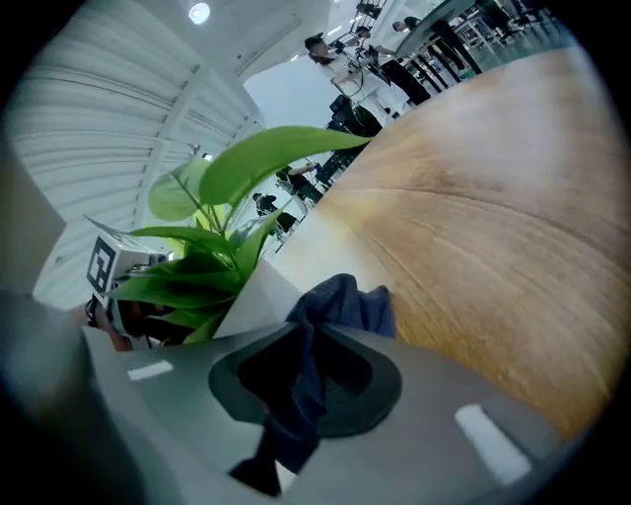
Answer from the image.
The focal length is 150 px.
The extra depth of pixel (x=259, y=115) over pixel (x=433, y=249) is 227.9 cm.
Relative to the camera, pixel (x=235, y=120) is deeper than pixel (x=393, y=225) by 217.0 cm.
Between pixel (x=326, y=170) and pixel (x=410, y=190), the object deeper in the scene is pixel (x=326, y=170).
